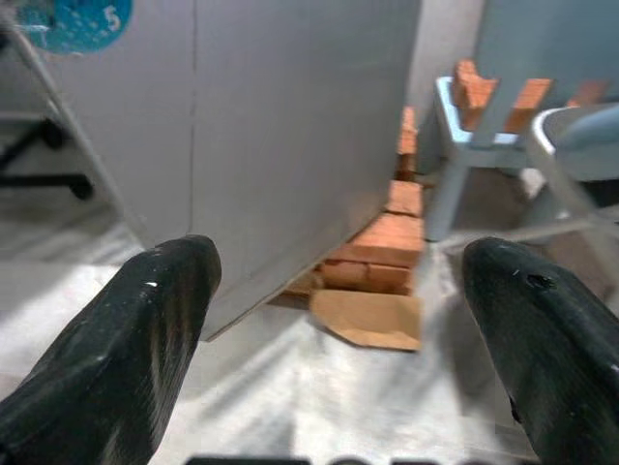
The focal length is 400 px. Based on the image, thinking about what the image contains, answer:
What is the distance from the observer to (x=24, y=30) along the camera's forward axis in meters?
0.231

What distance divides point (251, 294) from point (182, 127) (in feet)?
0.996

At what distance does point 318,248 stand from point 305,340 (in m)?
0.256

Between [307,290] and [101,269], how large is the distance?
20.25 inches

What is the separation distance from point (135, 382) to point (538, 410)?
7.0 cm

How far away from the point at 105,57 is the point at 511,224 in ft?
3.184

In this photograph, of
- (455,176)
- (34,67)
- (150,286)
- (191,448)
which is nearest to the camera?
(150,286)

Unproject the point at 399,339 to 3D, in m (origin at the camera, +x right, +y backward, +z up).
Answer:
(0.183, -0.817, -0.221)

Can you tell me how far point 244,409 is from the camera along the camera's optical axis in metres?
0.754

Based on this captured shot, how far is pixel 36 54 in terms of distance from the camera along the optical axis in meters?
0.241

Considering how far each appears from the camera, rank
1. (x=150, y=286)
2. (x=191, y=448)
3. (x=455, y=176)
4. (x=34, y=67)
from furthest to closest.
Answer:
(x=455, y=176) → (x=191, y=448) → (x=34, y=67) → (x=150, y=286)

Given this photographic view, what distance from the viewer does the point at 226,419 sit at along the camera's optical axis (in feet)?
2.436

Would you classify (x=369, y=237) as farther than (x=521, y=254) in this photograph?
Yes

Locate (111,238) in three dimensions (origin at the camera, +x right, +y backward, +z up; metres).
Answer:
(-0.521, -1.020, -0.015)

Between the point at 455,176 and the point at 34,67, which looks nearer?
the point at 34,67

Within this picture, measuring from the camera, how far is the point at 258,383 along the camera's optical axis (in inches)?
30.92

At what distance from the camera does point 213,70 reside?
0.335 m

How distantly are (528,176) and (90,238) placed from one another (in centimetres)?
119.3

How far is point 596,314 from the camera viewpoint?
0.063 m

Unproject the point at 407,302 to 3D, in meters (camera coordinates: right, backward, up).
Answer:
(0.198, -0.813, -0.144)

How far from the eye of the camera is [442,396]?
2.481 feet

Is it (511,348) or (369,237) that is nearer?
(511,348)

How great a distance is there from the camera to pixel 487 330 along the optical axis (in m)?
0.090
